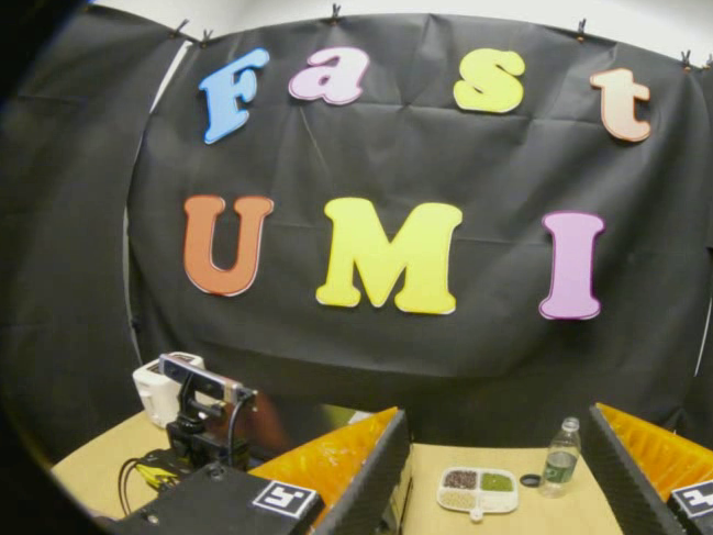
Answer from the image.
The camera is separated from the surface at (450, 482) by 0.588m.
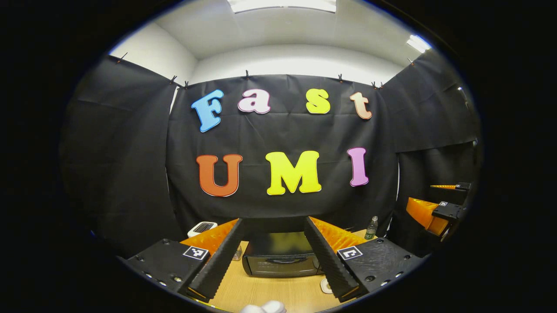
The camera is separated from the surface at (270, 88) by 0.827m.
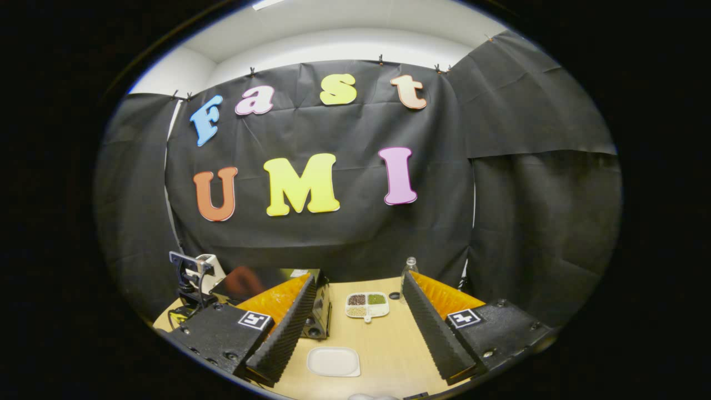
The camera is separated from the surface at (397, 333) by 0.410m.
